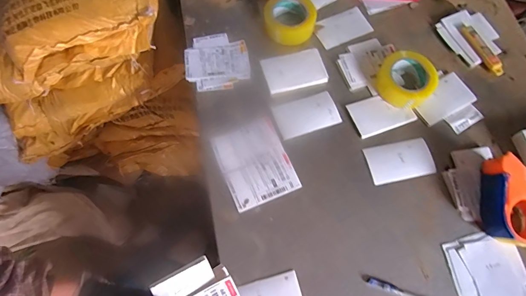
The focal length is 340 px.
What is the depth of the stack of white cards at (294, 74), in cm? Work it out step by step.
Endpoints: (265, 77), (323, 64)
True span ≈ 13.0 cm
Span in pixels = √((323 − 265)² + (77 − 64)²) = 59 px
Depth = focal length × true span / span in pixels = 340 × 13.0 / 59 = 74.9 cm
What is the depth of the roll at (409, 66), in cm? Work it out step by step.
Endpoints: (371, 79), (439, 79)
True span ≈ 14.0 cm
Span in pixels = 439 − 371 = 68 px
Depth = focal length × true span / span in pixels = 340 × 14.0 / 68 = 70.0 cm
